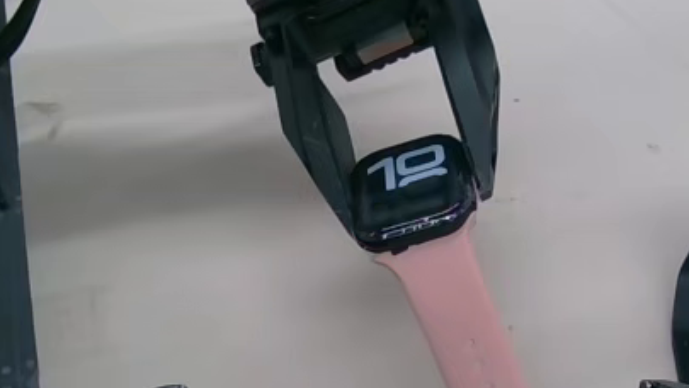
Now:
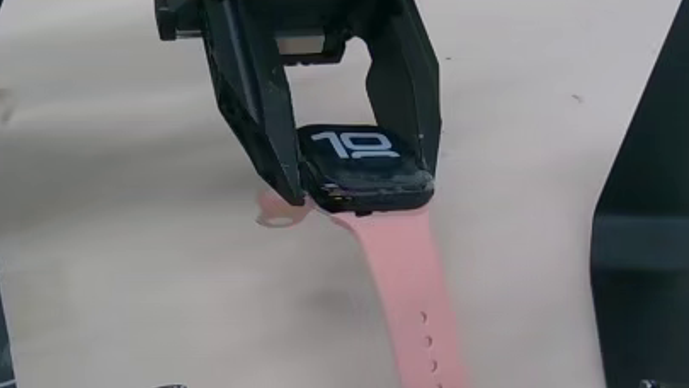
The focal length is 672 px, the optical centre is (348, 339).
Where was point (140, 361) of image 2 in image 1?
out of view
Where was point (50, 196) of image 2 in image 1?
[92, 216]
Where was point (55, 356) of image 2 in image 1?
out of view
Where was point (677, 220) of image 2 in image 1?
out of view
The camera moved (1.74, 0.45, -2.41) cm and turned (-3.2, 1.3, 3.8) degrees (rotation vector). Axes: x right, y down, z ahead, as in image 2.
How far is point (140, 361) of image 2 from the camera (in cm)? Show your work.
In image 1: out of view, so can't triangulate
Depth ≈ 27.8 cm
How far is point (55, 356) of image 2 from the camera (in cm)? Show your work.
In image 1: out of view, so can't triangulate
Depth ≈ 28.1 cm
